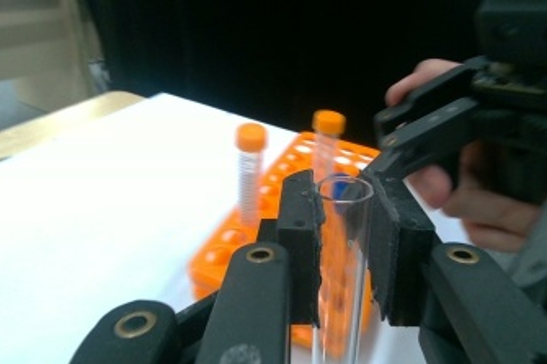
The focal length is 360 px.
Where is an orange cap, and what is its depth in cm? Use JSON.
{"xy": [252, 134], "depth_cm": 22.9}
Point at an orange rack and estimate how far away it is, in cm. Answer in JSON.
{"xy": [232, 234], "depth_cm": 27.1}
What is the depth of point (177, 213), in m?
0.35
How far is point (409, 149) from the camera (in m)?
0.15
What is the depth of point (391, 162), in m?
0.15
